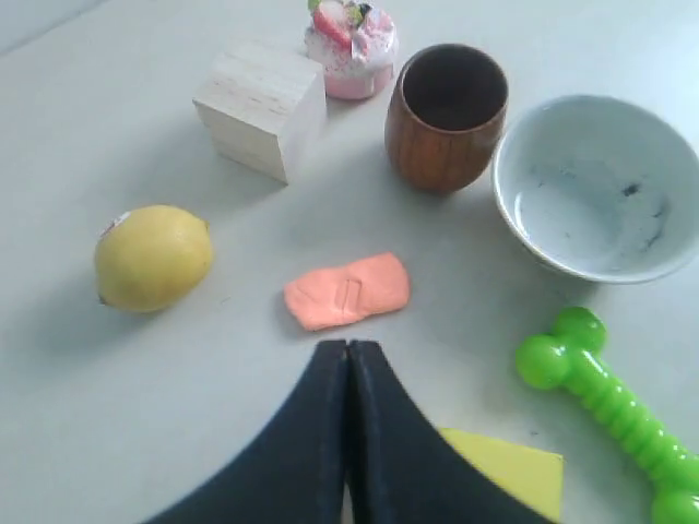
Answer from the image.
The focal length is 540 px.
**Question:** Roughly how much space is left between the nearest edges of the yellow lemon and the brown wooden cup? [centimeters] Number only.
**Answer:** 12.2

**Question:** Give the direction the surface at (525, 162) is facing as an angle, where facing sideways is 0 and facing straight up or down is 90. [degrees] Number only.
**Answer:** 27

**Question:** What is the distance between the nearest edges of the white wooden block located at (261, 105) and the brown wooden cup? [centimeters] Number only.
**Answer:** 4.9

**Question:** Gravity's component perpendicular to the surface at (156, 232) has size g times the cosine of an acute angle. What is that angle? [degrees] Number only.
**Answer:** 16

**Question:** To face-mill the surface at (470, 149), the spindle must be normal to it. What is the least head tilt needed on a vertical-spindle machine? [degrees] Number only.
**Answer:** 82

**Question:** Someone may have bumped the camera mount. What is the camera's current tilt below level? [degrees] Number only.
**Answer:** 69

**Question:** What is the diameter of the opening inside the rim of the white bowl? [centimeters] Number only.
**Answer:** 12.0

